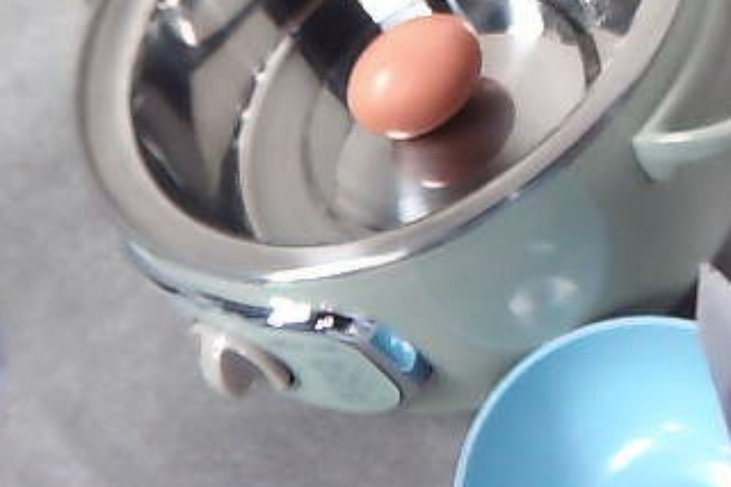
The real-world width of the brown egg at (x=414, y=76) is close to 5.6cm.
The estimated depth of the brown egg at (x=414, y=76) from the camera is 38.8cm.
